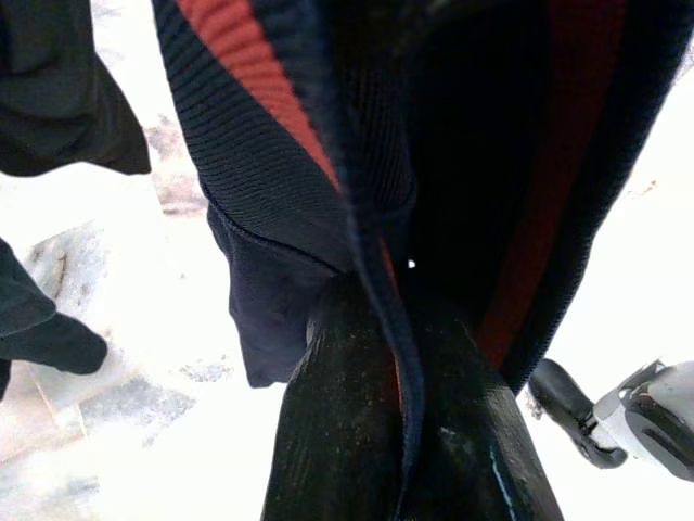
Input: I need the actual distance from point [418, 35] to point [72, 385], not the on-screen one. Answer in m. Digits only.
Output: 0.872
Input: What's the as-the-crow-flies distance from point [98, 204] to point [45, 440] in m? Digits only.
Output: 0.427
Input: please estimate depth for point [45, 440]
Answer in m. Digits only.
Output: 0.722
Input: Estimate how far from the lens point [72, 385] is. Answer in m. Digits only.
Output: 0.749
